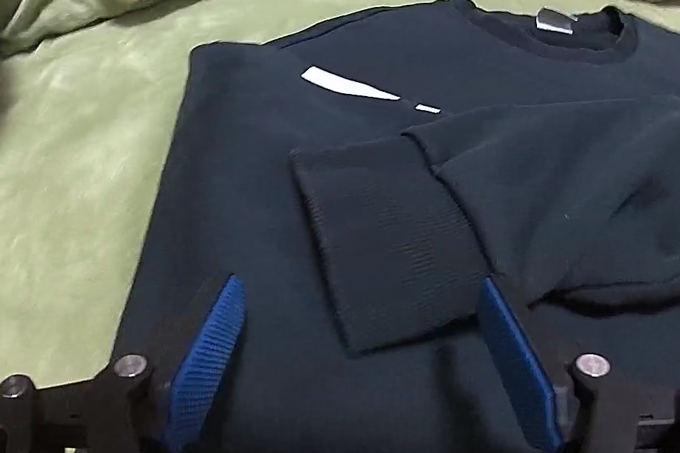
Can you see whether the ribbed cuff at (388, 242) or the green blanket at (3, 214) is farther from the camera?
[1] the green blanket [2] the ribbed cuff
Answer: 1
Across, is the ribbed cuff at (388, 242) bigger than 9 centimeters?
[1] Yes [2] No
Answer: 2
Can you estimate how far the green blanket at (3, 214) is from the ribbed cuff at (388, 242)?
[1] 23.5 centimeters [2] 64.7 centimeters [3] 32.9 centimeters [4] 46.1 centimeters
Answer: 1
